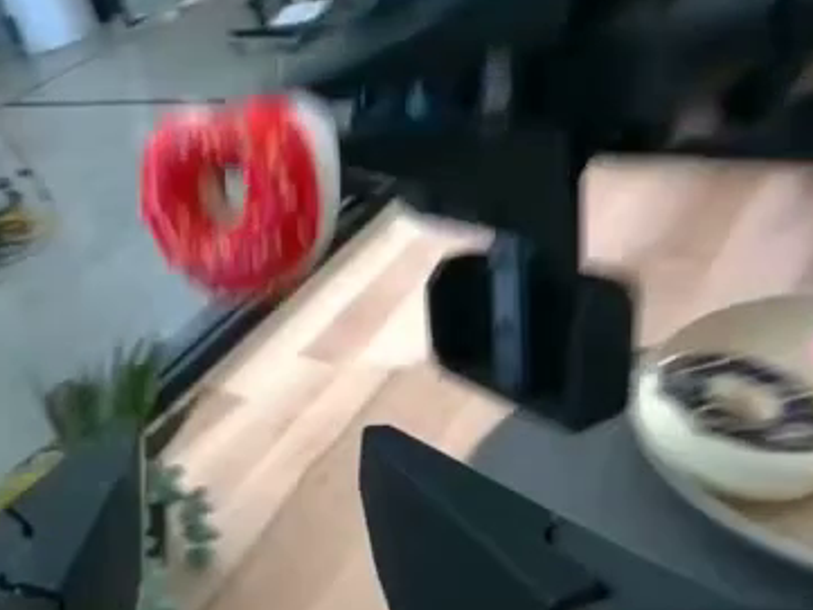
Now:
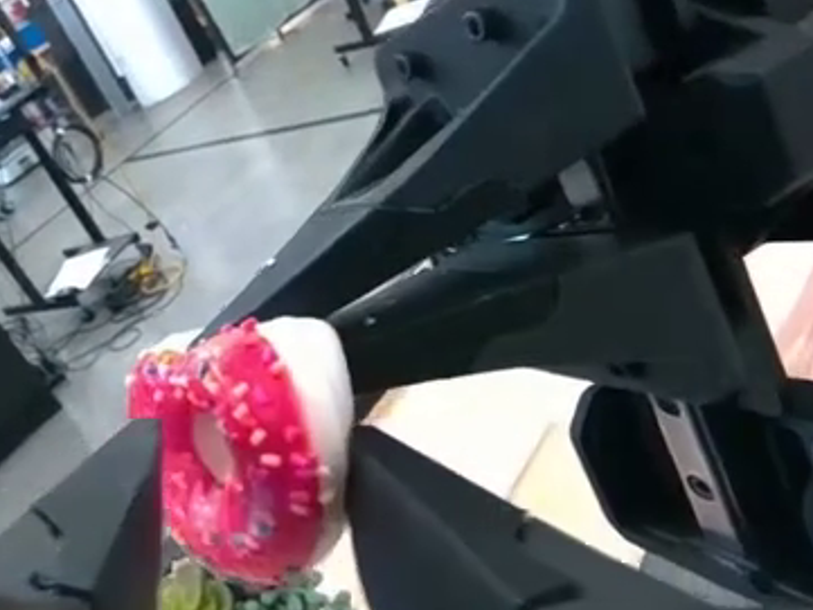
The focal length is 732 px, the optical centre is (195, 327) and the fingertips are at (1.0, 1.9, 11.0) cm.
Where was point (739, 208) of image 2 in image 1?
[608, 114]
